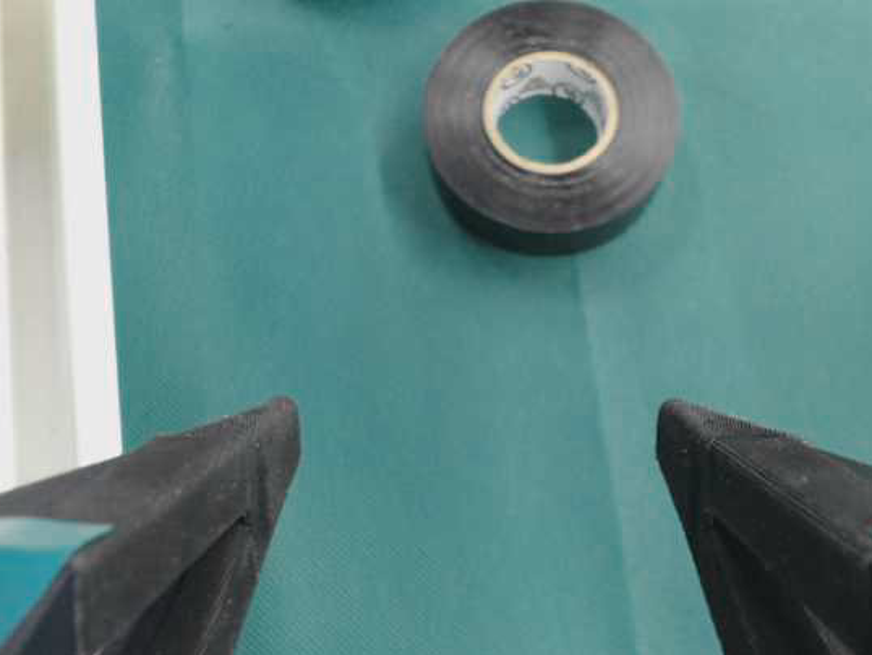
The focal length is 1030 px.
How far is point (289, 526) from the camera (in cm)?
27.3
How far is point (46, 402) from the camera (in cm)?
28.1
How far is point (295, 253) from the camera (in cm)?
29.3
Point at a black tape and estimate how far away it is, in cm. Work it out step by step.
Location: (522, 209)
Edge pixels: (427, 127), (678, 127)
Span in pixels = 678 - 427 = 251 px
Real span ~ 6.9 cm
Depth = focal length * real span / span in pixels = 1030 * 6.9 / 251 = 28.3 cm
